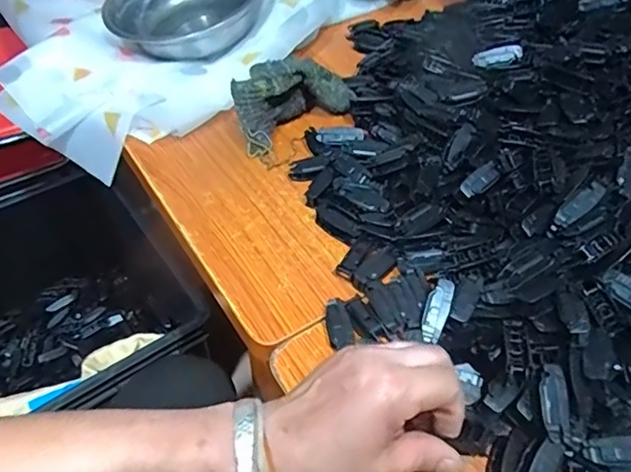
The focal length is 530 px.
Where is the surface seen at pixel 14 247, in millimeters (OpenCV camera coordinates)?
(-517, 19, 909)

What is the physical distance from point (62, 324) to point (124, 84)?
55.6 cm

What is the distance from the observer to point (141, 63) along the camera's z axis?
61.4 centimetres

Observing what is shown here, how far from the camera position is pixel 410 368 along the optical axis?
0.307m

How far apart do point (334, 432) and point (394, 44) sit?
1.619 feet

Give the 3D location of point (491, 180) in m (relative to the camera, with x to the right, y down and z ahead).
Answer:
(0.147, -0.047, 0.443)

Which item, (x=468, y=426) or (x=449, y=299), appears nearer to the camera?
(x=468, y=426)

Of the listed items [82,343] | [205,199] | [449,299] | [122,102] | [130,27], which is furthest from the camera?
[82,343]

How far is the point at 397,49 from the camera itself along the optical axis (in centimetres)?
63.5

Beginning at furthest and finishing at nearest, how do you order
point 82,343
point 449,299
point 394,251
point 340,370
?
point 82,343 → point 394,251 → point 449,299 → point 340,370

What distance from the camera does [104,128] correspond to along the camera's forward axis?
1.863 feet

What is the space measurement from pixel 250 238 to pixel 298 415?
0.702 feet

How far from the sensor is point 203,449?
0.287m

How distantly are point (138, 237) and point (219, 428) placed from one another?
31.40 inches

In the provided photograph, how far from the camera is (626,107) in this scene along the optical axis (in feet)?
1.607

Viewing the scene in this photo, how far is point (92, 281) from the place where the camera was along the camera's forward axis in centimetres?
103.4

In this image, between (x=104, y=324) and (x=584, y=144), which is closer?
(x=584, y=144)

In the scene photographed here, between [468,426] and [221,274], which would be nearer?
[468,426]

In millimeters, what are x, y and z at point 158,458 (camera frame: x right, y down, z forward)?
(-85, 121, 287)

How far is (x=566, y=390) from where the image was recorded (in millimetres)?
344

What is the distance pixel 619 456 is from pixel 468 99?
0.335 metres

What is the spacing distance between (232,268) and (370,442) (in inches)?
8.39

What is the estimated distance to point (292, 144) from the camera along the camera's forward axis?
57.0 centimetres
